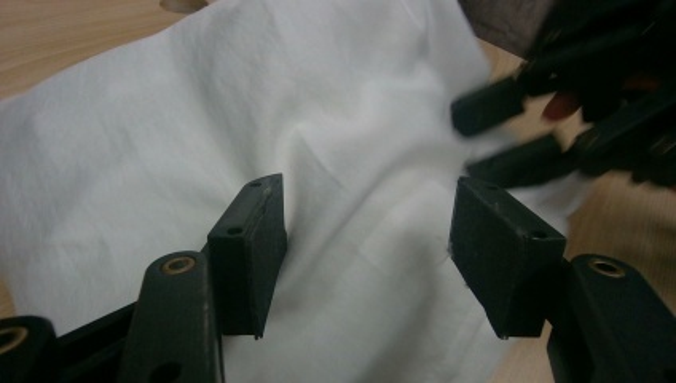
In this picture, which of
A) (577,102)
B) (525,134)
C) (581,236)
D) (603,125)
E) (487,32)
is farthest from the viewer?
(487,32)

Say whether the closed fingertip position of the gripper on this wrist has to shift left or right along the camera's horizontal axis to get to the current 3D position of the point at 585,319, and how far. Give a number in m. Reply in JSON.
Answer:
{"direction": "right", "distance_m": 0.032}

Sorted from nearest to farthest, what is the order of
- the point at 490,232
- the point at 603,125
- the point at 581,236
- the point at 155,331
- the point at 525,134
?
the point at 155,331 < the point at 490,232 < the point at 603,125 < the point at 581,236 < the point at 525,134

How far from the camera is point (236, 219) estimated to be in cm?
7.9

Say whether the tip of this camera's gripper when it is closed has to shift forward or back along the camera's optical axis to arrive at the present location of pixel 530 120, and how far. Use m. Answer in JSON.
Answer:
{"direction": "forward", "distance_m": 0.184}

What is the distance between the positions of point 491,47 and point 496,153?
327 mm

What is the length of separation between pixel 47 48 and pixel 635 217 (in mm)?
469

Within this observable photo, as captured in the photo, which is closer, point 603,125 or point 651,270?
point 603,125

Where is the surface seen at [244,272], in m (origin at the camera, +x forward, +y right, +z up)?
(0.074, -0.020, -0.017)

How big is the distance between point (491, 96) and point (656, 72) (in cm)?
7.0

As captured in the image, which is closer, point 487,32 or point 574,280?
point 574,280

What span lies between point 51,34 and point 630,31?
0.414m

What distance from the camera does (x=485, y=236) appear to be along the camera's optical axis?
0.274ft

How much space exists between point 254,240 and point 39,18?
38.7cm

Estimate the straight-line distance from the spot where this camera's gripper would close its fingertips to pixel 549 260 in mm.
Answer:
55

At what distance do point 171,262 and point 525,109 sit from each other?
0.191 metres

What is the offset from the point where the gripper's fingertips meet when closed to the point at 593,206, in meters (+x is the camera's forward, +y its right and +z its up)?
(0.125, 0.168, -0.003)

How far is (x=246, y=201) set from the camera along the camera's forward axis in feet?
0.290

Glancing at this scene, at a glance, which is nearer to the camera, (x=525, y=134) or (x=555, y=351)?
(x=555, y=351)

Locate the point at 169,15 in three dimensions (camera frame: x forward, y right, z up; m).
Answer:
(0.354, -0.174, 0.182)

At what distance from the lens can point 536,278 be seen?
72 millimetres

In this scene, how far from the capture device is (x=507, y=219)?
0.077 meters

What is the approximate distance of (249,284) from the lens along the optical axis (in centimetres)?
7.4

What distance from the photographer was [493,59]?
0.401 m

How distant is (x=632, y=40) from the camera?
0.505 feet

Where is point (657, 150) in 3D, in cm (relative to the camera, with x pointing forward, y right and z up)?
(13.6, 12.6, 1.6)

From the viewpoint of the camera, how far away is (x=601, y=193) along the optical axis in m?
0.248
